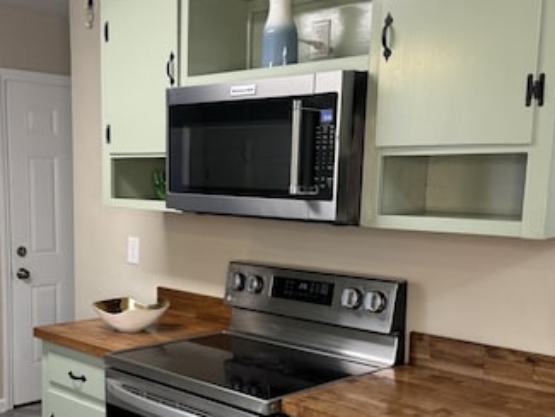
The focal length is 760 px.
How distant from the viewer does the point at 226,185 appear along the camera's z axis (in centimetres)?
239

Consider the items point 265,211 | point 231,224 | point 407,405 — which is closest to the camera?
point 407,405

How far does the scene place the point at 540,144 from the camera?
1800 millimetres

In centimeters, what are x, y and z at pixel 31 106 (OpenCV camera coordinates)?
(-146, -60, 451)

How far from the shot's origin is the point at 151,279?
3.15 meters

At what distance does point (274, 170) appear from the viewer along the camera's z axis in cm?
224

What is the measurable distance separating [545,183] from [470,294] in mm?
511

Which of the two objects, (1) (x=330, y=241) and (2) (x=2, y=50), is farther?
(2) (x=2, y=50)

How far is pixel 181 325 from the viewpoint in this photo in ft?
9.48

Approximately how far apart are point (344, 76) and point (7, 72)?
9.64 feet

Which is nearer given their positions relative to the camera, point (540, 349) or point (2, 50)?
point (540, 349)

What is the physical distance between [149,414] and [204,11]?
1365 mm

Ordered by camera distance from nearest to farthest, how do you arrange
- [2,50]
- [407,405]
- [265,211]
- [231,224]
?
[407,405], [265,211], [231,224], [2,50]

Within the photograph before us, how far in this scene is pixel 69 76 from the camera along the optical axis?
471 centimetres

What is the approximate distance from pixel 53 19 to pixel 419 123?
128 inches

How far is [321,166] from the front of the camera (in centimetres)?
209

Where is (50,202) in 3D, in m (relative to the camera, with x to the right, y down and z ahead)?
(-1.39, -0.04, 4.62)

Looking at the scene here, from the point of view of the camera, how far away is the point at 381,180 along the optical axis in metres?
2.12

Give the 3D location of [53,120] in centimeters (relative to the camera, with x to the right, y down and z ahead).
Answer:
(-136, -53, 463)

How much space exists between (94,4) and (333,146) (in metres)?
1.78

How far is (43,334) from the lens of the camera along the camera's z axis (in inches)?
105

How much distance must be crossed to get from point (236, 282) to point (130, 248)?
0.72m

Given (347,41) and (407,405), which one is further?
(347,41)
